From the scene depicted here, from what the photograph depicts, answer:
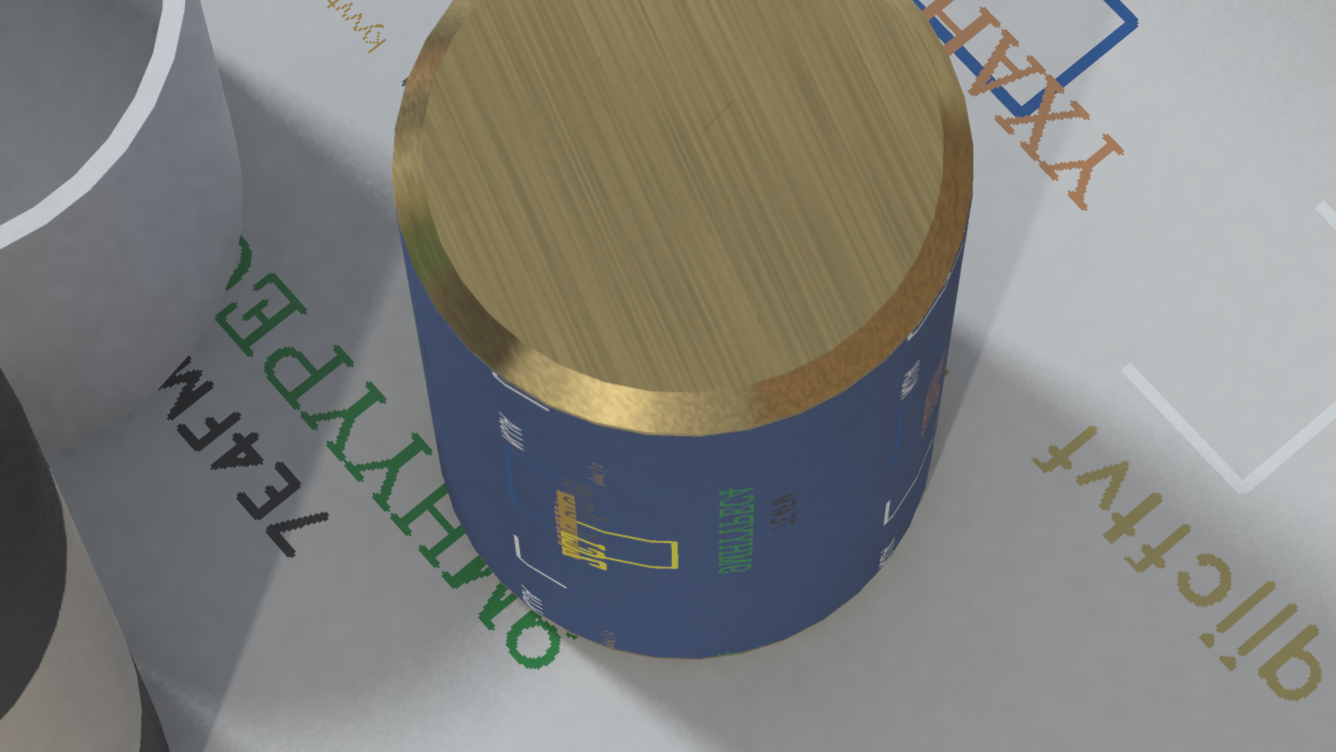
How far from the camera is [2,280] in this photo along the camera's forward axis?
1.949 feet

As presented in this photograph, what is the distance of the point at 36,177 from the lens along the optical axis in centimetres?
67.0

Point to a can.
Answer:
(683, 300)

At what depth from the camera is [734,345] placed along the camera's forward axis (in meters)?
0.547

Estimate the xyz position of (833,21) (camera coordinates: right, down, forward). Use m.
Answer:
(0.021, -0.045, 0.562)

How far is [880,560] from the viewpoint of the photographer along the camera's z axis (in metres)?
0.642

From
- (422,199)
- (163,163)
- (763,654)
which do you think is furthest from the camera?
(763,654)

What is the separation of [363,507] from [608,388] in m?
0.118

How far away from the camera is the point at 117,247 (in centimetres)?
61.0

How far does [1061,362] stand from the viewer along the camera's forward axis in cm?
66.3

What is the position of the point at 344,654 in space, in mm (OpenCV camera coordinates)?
(-48, 41, 648)

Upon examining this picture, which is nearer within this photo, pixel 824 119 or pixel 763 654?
pixel 824 119

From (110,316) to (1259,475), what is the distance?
6.76 inches

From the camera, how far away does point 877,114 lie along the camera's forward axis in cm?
55.7

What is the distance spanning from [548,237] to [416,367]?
0.115m

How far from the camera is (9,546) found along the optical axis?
0.504 metres

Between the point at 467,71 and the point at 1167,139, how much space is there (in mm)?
154

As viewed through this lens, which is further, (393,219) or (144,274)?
(393,219)
